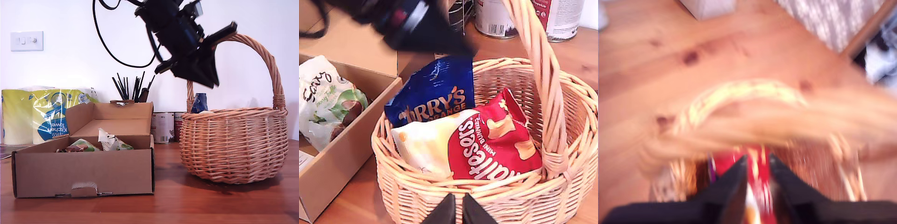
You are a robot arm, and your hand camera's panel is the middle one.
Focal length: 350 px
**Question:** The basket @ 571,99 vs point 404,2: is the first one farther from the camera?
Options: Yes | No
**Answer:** Yes

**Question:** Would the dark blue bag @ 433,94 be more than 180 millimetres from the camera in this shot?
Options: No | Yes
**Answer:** Yes

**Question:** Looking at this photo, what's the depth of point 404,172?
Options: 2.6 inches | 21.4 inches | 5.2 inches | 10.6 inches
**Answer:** 10.6 inches

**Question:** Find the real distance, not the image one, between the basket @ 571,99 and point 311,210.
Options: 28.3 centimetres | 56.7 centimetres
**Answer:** 28.3 centimetres

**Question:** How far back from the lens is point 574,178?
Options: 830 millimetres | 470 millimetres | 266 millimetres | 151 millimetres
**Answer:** 266 millimetres

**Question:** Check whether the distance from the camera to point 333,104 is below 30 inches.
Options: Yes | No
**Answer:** Yes

